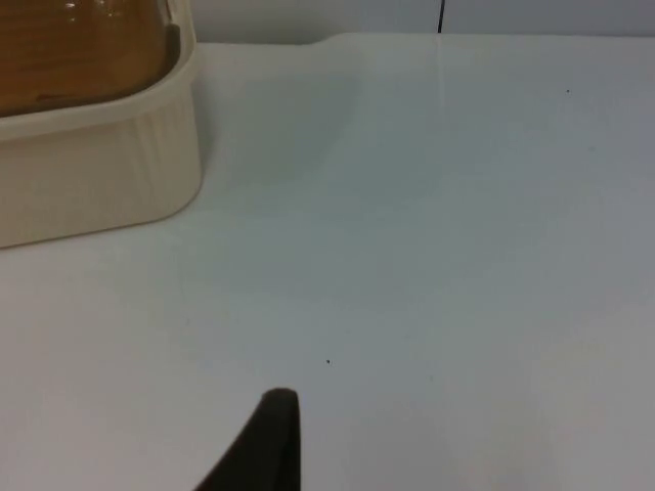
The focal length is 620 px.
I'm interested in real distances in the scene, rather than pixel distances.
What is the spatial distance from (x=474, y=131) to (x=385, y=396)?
1.021 feet

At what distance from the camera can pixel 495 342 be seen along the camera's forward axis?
0.45m

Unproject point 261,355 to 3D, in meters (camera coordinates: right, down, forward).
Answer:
(-0.046, 0.066, 0.445)

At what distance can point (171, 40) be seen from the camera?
1.587ft

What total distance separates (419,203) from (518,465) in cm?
24.3

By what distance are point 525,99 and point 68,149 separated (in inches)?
17.61

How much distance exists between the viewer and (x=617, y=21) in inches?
28.19

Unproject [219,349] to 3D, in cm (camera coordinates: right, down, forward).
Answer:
(-7.7, 6.2, 44.9)

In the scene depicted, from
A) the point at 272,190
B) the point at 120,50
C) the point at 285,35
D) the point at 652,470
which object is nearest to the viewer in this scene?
the point at 652,470

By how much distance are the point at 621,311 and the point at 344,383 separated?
0.708 ft

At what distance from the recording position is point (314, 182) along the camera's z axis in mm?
569

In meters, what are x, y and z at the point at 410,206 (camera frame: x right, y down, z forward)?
(0.074, -0.050, 0.547)

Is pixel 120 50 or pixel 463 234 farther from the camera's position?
pixel 463 234

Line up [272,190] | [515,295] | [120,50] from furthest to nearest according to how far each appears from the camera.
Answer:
[272,190] → [515,295] → [120,50]

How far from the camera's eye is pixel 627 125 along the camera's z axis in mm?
618

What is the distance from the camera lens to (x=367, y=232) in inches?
20.70

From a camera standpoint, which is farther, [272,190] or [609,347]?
[272,190]

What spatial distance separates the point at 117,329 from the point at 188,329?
0.05m

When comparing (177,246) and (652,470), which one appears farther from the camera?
(177,246)

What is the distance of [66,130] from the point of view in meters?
0.43

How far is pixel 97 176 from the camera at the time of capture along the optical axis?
474 millimetres

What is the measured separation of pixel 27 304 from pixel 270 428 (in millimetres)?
439

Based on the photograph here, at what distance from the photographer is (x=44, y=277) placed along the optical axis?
495mm
